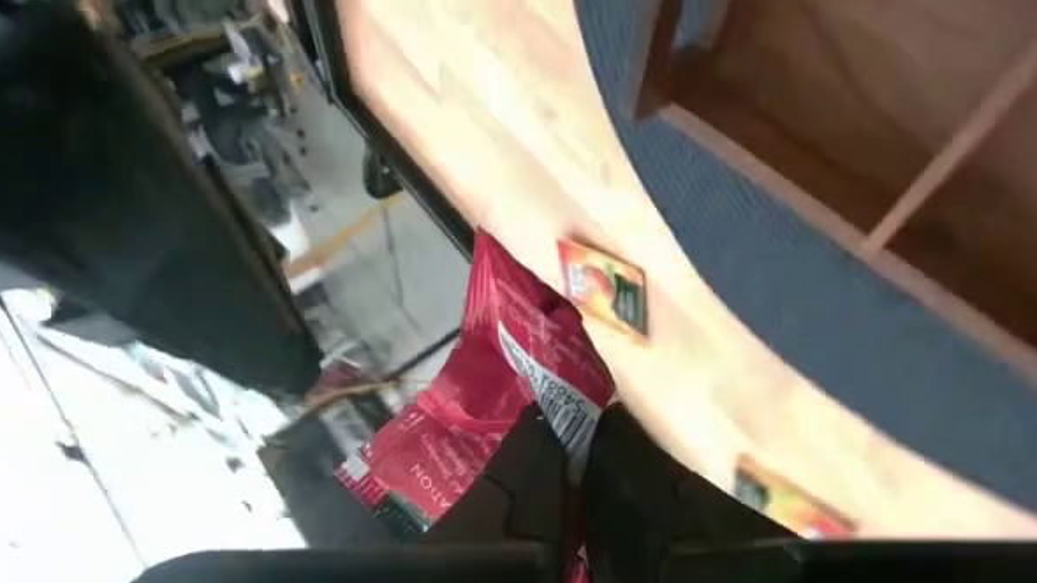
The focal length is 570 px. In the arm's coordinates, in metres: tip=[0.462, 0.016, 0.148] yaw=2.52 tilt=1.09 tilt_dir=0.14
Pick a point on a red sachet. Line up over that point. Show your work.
Red sachet: pixel (506, 388)
Spot straight below the gripper: (955, 143)
Offset right in the image ≈ -0.015 m
Offset up in the image ≈ -0.010 m
Image right, in the arm's axes = (cos(yaw), sin(yaw)) = (cos(2.52), sin(2.52)) = (-0.813, 0.582)
Image up, in the arm's axes = (-sin(yaw), cos(yaw)) = (-0.582, -0.813)
Move = offset right × image right + offset up × image up = -0.015 × (-0.813, 0.582) + (-0.010) × (-0.582, -0.813) = (0.018, -0.001) m
Target = tip + move = (0.462, 0.016) + (0.018, -0.001) = (0.480, 0.015) m
Length of the move = √(0.018² + (-0.001)²) = 0.018 m
Lined up before the move (within 0.02 m)? 0.018 < 0.02, so yes
